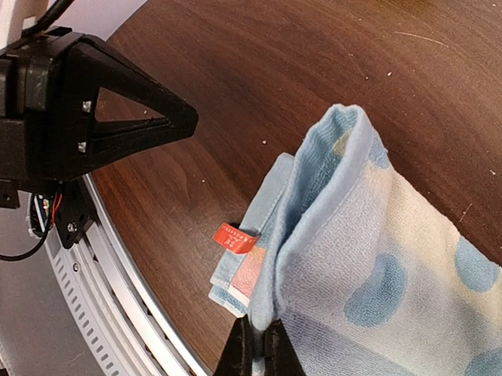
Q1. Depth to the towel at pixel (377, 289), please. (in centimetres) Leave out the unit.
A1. 14.0

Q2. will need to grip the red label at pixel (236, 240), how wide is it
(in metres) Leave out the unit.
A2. 0.015

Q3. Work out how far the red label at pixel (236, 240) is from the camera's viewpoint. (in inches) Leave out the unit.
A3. 7.1

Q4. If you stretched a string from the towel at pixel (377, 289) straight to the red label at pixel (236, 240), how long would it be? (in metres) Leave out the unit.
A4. 0.098

